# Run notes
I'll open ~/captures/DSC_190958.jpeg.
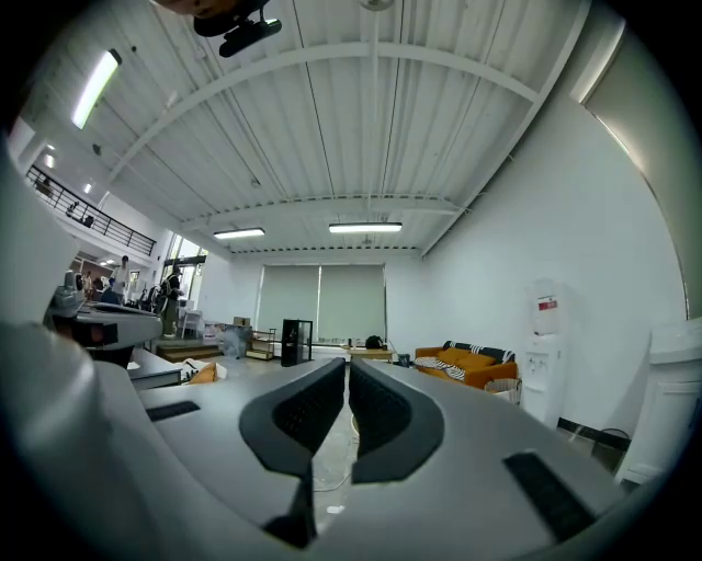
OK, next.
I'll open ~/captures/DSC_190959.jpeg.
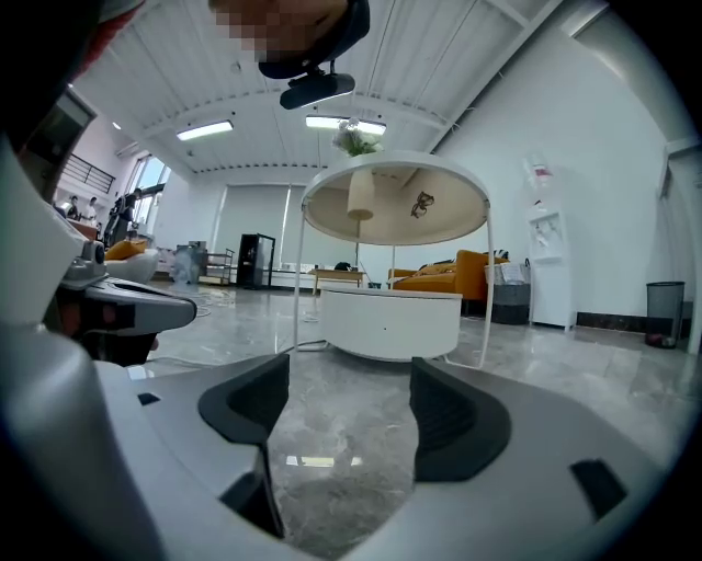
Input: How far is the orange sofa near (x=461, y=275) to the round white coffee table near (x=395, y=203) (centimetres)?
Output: About 106 centimeters, straight-line.
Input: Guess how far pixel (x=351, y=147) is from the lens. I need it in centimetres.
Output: The depth is 53 centimeters.
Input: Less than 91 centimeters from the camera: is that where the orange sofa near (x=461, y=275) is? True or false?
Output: False
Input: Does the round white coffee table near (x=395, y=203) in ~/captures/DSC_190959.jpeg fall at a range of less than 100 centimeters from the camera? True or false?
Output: True
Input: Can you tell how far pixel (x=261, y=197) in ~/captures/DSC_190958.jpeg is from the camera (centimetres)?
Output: Close to 241 centimeters.
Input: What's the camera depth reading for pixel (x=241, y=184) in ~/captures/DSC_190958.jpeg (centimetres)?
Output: Depth: 207 centimeters.
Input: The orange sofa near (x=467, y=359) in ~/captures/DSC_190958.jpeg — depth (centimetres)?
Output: Approximately 180 centimeters.
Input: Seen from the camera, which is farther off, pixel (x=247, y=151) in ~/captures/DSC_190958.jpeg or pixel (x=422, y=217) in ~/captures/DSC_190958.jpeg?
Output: Pixel (x=422, y=217) in ~/captures/DSC_190958.jpeg lies farther out.
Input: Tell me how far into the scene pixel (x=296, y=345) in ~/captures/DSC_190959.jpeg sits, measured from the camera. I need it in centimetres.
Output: I'd say 46 centimeters.
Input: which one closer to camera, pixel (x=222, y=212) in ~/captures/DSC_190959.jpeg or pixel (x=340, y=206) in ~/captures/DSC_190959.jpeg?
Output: Pixel (x=340, y=206) in ~/captures/DSC_190959.jpeg is the nearer one.
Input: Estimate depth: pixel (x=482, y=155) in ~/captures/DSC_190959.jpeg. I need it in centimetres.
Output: 143 centimeters from the camera.
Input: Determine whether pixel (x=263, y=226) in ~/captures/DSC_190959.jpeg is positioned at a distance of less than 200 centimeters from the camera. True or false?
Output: False
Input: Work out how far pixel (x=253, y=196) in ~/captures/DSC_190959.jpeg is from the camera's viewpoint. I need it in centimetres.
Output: The depth is 358 centimeters.
